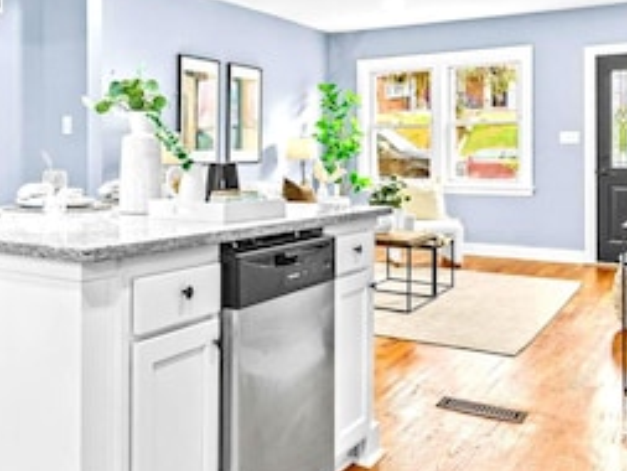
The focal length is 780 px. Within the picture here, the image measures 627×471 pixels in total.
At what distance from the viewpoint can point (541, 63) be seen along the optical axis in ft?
28.3

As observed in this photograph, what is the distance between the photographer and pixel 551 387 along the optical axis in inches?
163

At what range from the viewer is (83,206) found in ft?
9.09

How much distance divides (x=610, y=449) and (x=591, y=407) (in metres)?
0.51

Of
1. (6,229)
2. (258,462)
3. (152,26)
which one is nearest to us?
(6,229)

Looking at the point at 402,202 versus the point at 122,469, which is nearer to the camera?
the point at 122,469

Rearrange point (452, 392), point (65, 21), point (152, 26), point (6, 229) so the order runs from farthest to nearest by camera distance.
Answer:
point (152, 26)
point (65, 21)
point (452, 392)
point (6, 229)

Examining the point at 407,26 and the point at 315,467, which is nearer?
the point at 315,467

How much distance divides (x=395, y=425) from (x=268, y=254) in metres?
1.56

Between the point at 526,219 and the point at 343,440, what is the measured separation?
21.3 feet

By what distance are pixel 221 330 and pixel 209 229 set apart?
0.86 feet

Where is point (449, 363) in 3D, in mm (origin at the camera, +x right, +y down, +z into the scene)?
(675, 667, 4484)

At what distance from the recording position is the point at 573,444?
11.1 feet

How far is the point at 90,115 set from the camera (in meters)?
4.90

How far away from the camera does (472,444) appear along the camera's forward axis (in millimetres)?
3298

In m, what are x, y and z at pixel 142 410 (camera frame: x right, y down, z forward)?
(-0.38, 0.39, 1.72)

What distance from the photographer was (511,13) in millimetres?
8582

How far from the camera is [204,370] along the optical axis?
1942mm

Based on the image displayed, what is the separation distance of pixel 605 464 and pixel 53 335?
2343mm

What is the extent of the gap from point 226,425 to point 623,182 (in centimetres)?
721

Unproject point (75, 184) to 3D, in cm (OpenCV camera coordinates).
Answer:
(-159, -34, 499)

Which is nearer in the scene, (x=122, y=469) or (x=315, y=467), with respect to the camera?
(x=122, y=469)

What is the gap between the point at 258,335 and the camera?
2.10 meters
